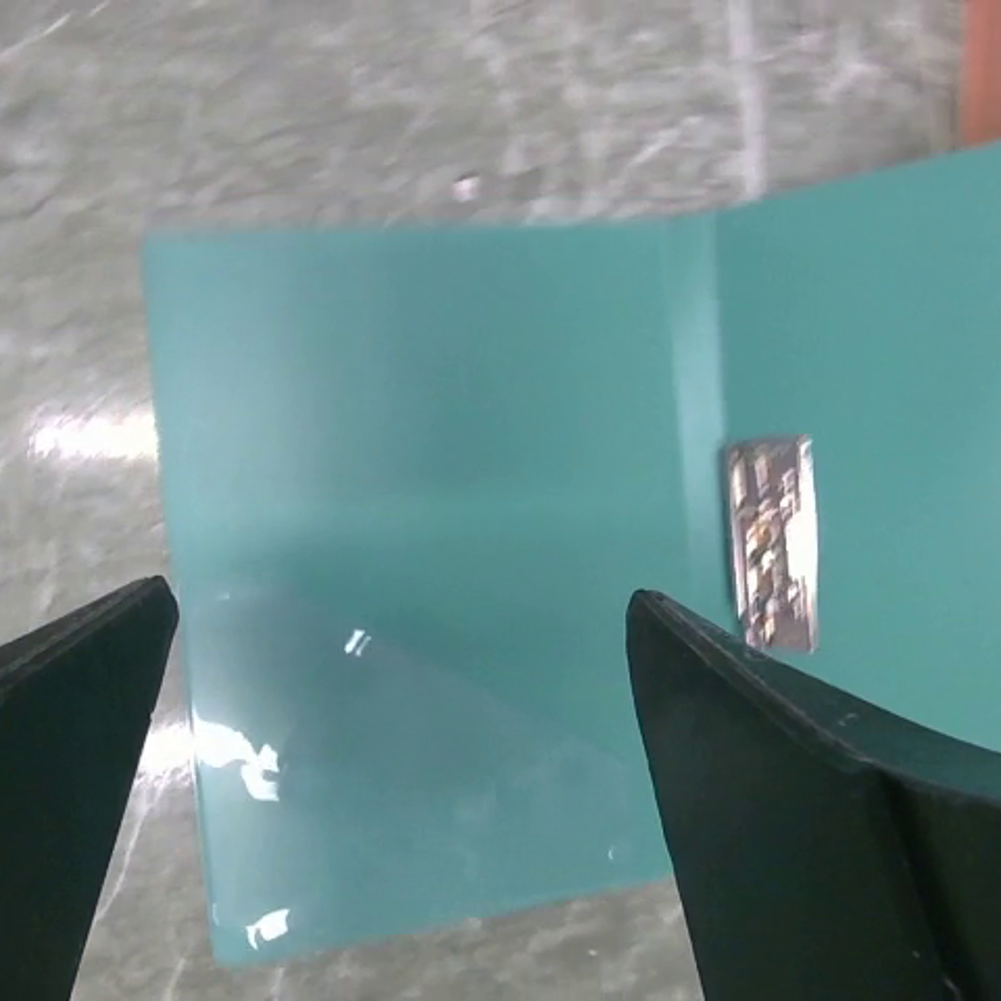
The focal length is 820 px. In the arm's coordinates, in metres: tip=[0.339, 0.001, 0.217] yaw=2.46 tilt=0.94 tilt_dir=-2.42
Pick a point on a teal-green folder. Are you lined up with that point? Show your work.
Teal-green folder: at (441, 438)
Spot straight below the gripper: (309, 567)
Error right in the picture ≈ 0.056 m
Error up in the picture ≈ 0.057 m
Picture right, in the arm's axes = (cos(yaw), sin(yaw)) = (cos(2.46), sin(2.46)) = (-0.777, 0.630)
Picture up, in the arm's axes = (-sin(yaw), cos(yaw)) = (-0.630, -0.777)
Move = error right × picture right + error up × picture up = 0.056 × (-0.777, 0.630) + 0.057 × (-0.630, -0.777) = (-0.079, -0.009) m
New position = tip + move = (0.339, 0.001) + (-0.079, -0.009) = (0.260, -0.008) m
Length of the move = √((-0.079)² + (-0.009)²) = 0.080 m
Lined up (within 0.02 m)? 0.080 ≥ 0.02, so no
